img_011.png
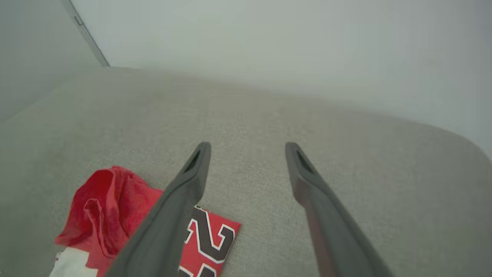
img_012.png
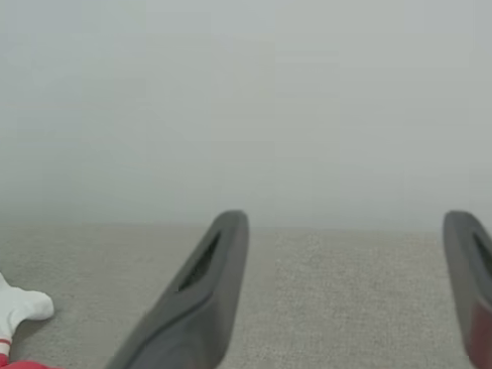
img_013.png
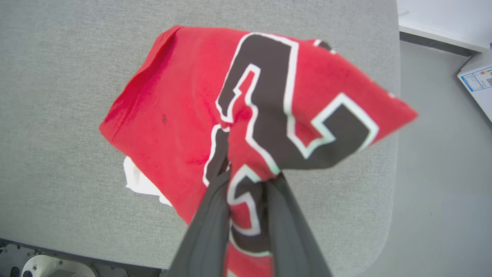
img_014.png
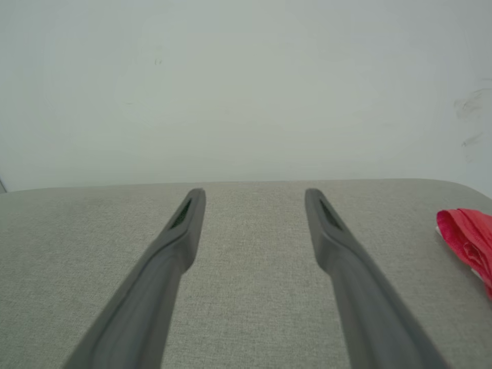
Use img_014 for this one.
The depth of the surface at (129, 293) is 0.065 meters.
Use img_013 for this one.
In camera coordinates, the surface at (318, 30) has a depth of 0.248 meters.
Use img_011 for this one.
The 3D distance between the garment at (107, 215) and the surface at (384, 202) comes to 0.368 meters.
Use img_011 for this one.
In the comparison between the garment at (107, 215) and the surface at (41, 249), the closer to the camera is the garment at (107, 215).
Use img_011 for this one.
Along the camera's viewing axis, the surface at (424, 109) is 0.486 meters out.
